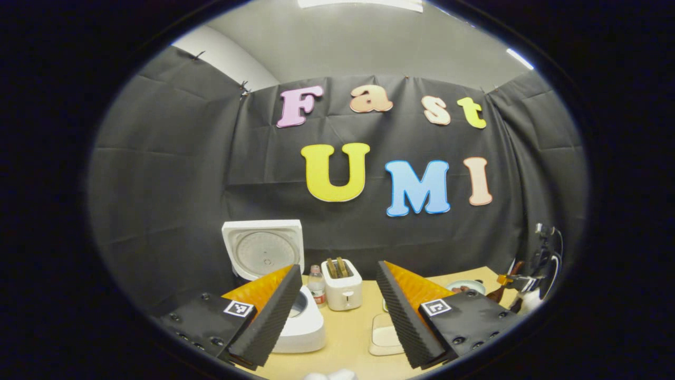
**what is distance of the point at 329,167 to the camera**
878 mm.

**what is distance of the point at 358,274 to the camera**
572 mm.

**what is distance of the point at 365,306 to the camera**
539 mm.

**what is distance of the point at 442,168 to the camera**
752 mm.

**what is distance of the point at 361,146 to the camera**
843 mm.

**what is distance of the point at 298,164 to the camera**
895 mm.

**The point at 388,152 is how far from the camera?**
825 mm.

